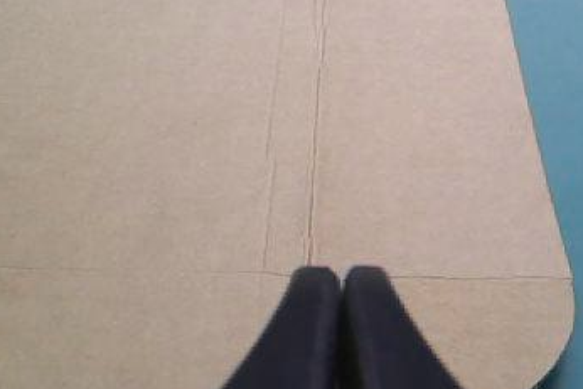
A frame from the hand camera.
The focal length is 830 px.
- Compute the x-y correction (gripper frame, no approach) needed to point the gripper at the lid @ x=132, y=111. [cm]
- 9 centimetres to the left; 6 centimetres down
